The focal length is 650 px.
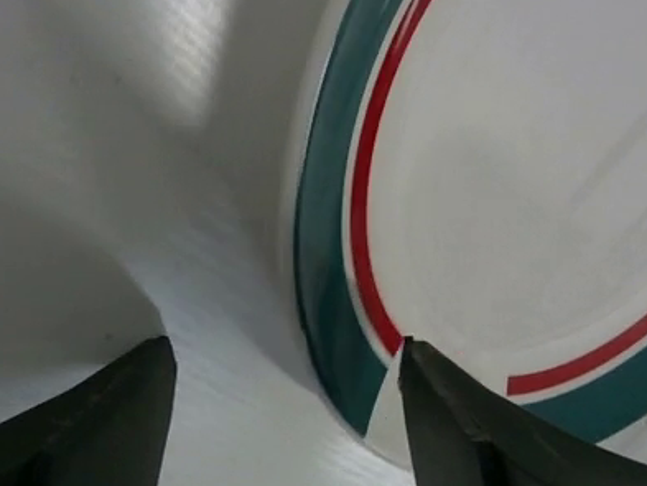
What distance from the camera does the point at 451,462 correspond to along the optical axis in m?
0.094

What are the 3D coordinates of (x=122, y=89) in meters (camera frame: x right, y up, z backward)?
(-0.037, 0.028, -0.119)

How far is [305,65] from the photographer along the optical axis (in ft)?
0.432

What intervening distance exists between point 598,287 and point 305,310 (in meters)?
0.106

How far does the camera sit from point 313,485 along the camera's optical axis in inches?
7.47

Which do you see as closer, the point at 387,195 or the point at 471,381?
the point at 471,381

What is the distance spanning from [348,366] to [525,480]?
0.343 feet

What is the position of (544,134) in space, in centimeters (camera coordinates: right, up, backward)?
(5.7, 2.8, -16.8)

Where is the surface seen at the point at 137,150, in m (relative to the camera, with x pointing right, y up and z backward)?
(-0.036, 0.018, -0.124)

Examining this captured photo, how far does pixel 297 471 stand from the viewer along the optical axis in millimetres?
184

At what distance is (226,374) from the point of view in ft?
0.506

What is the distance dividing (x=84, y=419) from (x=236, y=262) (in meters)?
0.056

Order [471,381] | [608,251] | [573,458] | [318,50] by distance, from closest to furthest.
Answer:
1. [573,458]
2. [471,381]
3. [318,50]
4. [608,251]

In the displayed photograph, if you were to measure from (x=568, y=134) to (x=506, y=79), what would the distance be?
0.094ft

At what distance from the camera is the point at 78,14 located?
0.110 m

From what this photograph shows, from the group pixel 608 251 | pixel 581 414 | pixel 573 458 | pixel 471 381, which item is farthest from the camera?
pixel 581 414

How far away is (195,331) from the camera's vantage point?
0.476 feet

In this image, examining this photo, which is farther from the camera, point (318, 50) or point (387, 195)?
point (387, 195)

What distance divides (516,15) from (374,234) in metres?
0.059

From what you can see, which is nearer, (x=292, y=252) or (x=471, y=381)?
(x=471, y=381)

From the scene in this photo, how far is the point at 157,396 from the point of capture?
0.130 m

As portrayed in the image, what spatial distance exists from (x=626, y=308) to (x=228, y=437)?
14.0cm

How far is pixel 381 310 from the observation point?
0.550 ft
